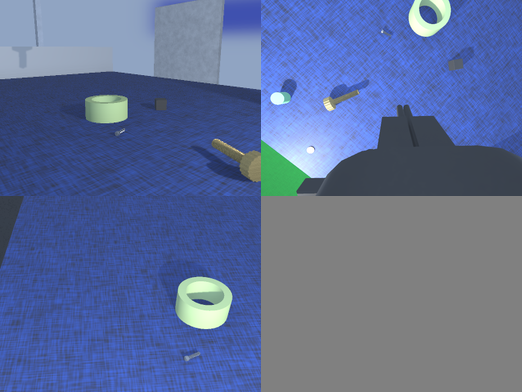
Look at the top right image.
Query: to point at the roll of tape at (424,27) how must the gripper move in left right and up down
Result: 0.080 m right / 0.130 m up
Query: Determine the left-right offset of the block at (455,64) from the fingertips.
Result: 0.184 m right
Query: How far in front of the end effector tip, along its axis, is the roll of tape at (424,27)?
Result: 0.281 m
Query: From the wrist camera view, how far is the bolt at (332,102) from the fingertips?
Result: 0.292 m
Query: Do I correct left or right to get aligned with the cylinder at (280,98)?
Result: Left
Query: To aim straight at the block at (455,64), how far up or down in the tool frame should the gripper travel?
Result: 0.030 m up
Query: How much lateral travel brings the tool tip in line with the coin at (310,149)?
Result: 0.250 m left
